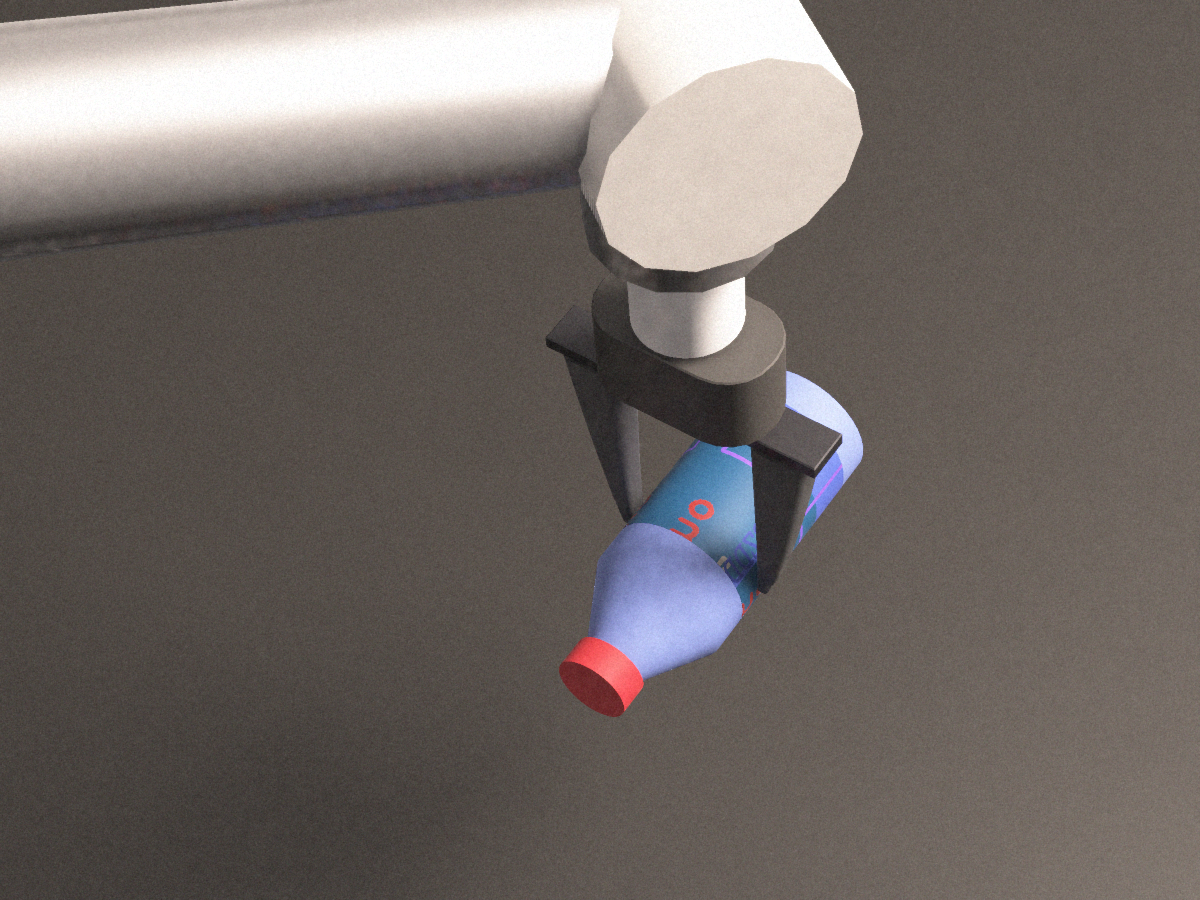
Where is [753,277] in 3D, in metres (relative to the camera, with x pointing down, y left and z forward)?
(-0.093, -0.083, 1.454)

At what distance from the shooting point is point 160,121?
0.756m

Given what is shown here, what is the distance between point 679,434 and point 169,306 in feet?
0.927

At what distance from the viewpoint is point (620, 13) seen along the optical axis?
2.653 feet

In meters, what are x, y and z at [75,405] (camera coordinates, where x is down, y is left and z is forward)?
(-0.023, 0.270, 1.390)

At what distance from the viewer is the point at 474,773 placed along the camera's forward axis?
1.255 m

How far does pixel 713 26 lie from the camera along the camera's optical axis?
797 millimetres

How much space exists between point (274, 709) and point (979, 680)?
33.6cm

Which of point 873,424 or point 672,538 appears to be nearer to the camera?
point 672,538

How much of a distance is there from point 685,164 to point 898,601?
0.547 metres

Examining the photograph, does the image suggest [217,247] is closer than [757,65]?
No

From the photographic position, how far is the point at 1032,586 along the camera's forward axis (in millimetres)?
1327

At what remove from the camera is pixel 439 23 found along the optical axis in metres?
0.790

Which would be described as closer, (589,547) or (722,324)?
(722,324)

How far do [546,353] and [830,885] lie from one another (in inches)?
13.51

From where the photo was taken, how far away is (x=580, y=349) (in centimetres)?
98.7

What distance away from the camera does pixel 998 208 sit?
1.489 metres
